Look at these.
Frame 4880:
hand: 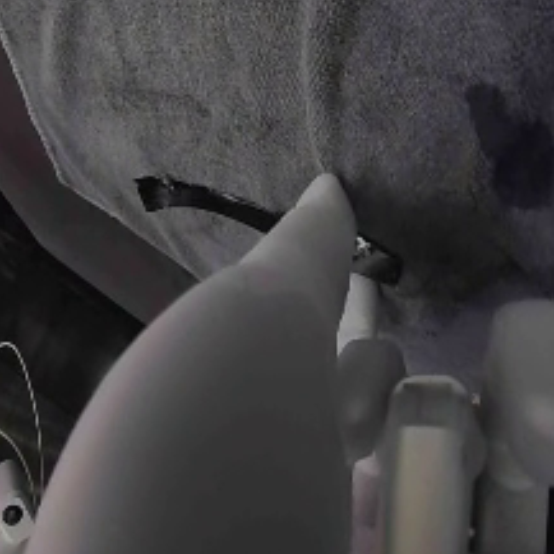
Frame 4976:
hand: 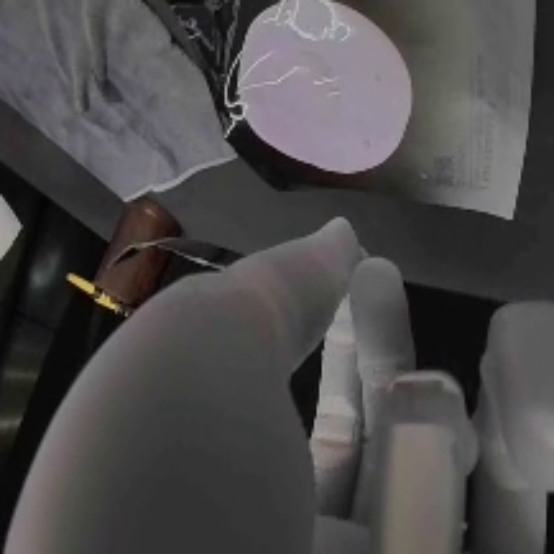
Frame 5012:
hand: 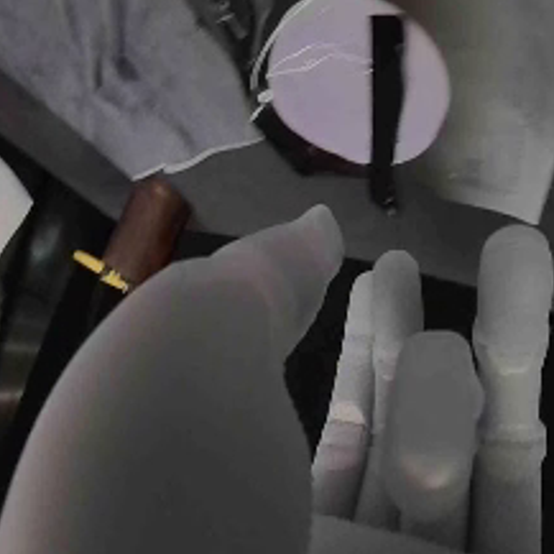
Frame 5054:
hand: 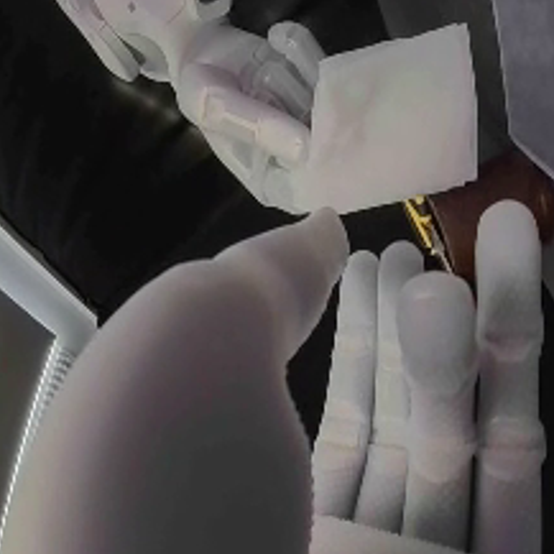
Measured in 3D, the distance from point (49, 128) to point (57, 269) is 24 inches.
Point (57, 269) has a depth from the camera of 60 inches.
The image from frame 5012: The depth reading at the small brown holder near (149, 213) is 16 inches.
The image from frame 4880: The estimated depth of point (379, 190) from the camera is 4 inches.
